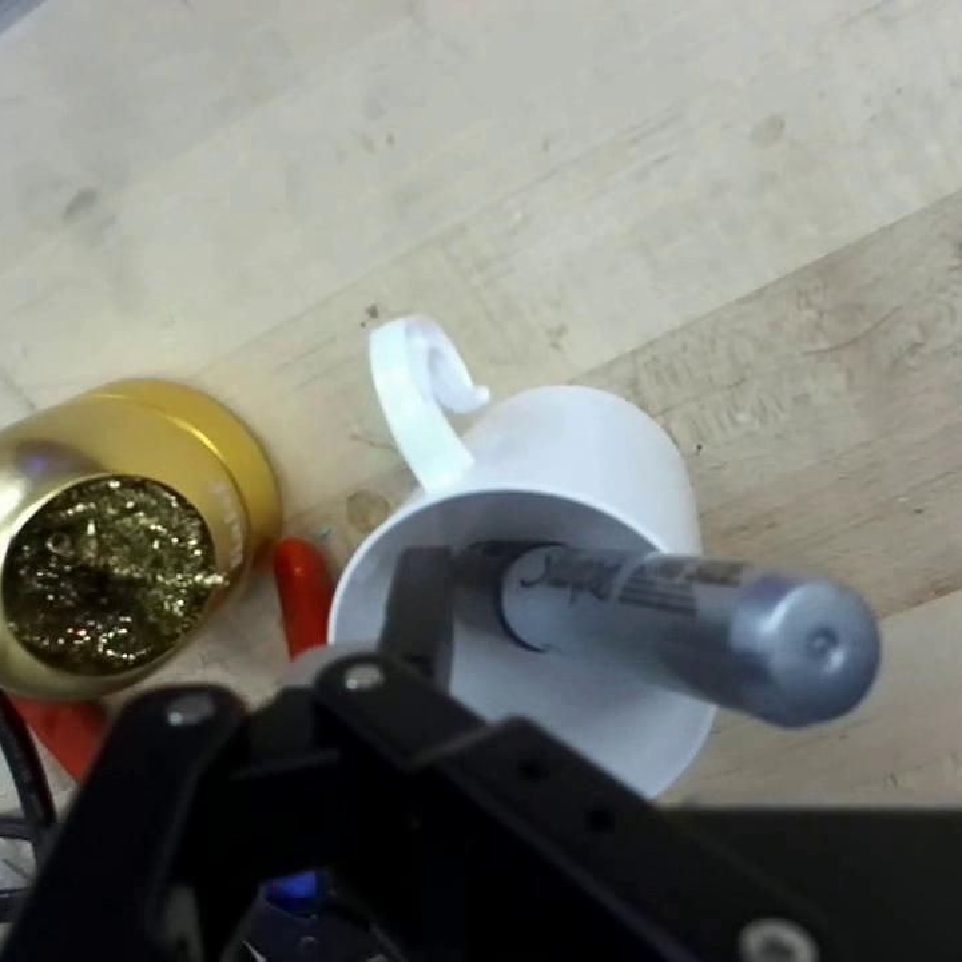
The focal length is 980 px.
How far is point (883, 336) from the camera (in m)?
0.23
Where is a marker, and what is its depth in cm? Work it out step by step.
Pixel: (663, 616)
Endpoints: (673, 691), (703, 558)
Span in the image = sqrt((703 - 673)^2 + (691 - 558)^2) = 136 px
Real span: about 1.9 cm
Depth = focal length * real span / span in the image = 980 * 1.9 / 136 = 13.7 cm
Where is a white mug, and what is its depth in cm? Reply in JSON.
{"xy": [583, 456], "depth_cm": 19.6}
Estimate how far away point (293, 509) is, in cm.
26.6
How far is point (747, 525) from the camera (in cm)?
25.5
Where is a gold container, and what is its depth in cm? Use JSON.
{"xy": [102, 576], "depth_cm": 21.4}
